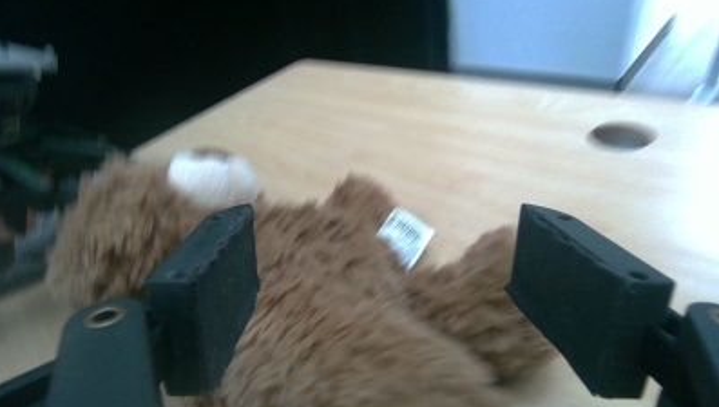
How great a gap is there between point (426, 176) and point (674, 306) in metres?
0.210

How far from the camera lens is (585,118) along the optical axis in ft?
1.338

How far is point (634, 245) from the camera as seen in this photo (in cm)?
27.5

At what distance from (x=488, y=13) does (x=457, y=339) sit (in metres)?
1.703

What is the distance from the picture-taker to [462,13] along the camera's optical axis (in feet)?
5.434

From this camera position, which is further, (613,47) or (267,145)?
(613,47)

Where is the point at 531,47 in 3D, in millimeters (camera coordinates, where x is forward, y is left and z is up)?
(1612, -699, 633)

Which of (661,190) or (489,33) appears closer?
(661,190)

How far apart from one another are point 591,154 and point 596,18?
4.689 ft

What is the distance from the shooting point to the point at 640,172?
0.330 metres

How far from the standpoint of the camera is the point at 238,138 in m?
0.536

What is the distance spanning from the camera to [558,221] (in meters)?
0.088

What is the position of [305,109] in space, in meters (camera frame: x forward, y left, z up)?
(0.565, 0.078, 0.135)

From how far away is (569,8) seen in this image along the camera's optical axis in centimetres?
147.6

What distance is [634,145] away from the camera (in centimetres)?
36.0

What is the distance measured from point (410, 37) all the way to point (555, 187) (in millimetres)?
1400

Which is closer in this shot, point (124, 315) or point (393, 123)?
point (124, 315)
